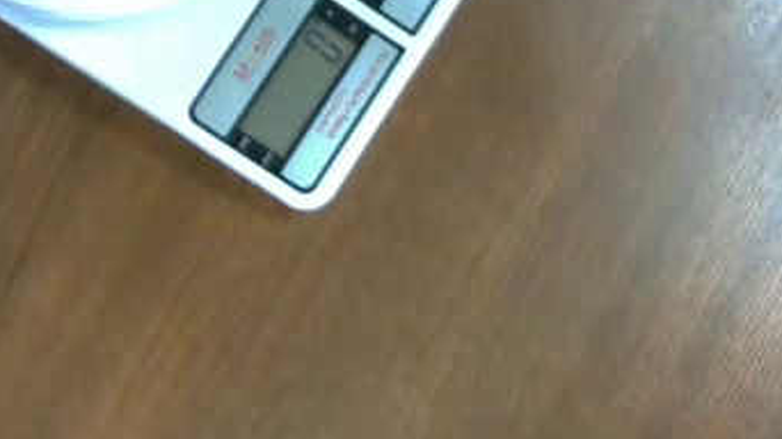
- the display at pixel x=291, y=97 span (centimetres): 5.2
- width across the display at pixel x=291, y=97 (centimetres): 2.2
